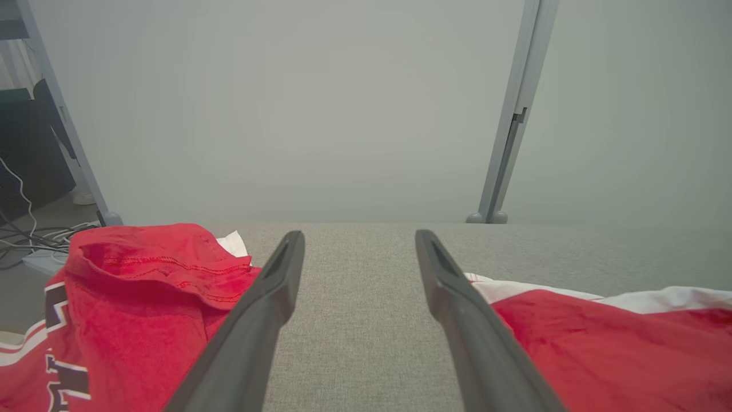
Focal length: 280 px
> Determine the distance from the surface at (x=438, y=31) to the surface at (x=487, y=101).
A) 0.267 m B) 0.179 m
B) 0.179 m
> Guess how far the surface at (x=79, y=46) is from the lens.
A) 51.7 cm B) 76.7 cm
A) 51.7 cm
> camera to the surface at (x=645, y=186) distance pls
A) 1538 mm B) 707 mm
B) 707 mm
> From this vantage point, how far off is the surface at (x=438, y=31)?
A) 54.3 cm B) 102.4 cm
A) 54.3 cm
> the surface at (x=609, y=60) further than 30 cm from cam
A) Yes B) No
A) Yes
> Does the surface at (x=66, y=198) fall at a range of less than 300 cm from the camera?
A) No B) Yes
B) Yes
